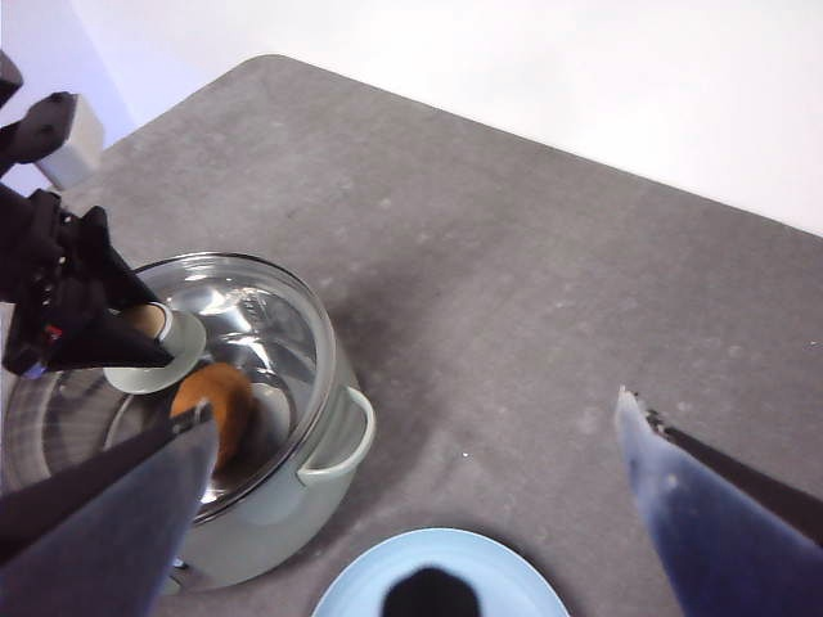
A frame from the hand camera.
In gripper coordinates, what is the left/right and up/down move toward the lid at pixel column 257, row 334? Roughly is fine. 15 cm to the left; 14 cm down
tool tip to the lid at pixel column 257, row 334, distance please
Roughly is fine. roughly 42 cm
